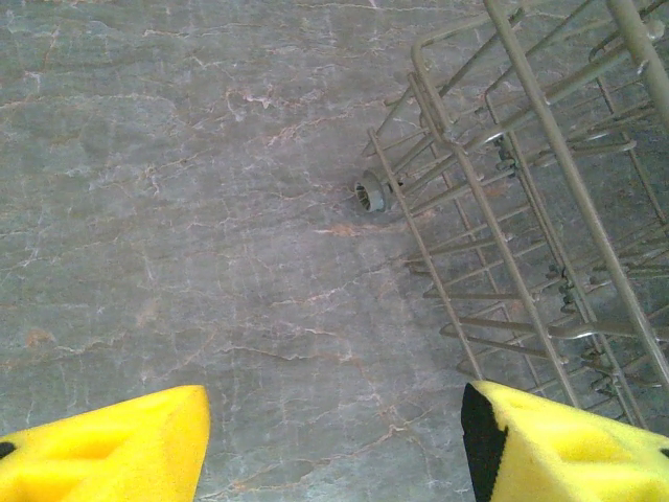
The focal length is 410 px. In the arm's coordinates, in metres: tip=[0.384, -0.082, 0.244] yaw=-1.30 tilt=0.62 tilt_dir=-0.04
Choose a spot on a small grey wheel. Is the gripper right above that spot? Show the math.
Small grey wheel: at (370, 194)
Spot straight below the gripper: (274, 337)
Offset right in the image ~ 0.068 m
Offset up in the image ~ 0.106 m
Image right, in the arm's axes = (cos(yaw), sin(yaw)) = (cos(-1.30), sin(-1.30)) = (0.267, -0.964)
Image up, in the arm's axes = (-sin(yaw), cos(yaw)) = (0.964, 0.267)
Move = offset right * image right + offset up * image up = 0.068 * (0.267, -0.964) + 0.106 * (0.964, 0.267) = (0.120, -0.037) m
Target = tip + move = (0.384, -0.082) + (0.120, -0.037) = (0.504, -0.119) m
Length of the move = sqrt(0.120**2 + (-0.037)**2) = 0.126 m
Lined up (within 0.02 m)? 0.126 >= 0.02, so no
